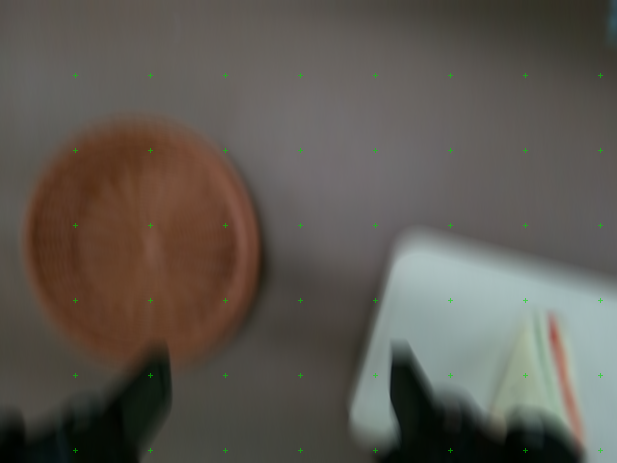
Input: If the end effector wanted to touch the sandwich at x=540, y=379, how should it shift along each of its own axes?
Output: Right by 10.6 inches; down by 5.8 inches; forward by 8.9 inches
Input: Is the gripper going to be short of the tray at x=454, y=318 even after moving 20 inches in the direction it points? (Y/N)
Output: N
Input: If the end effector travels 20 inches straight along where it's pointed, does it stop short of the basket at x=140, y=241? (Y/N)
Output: N
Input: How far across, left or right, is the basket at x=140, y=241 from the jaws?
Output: Left by 8.1 inches
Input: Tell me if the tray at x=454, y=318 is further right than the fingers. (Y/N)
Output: Y
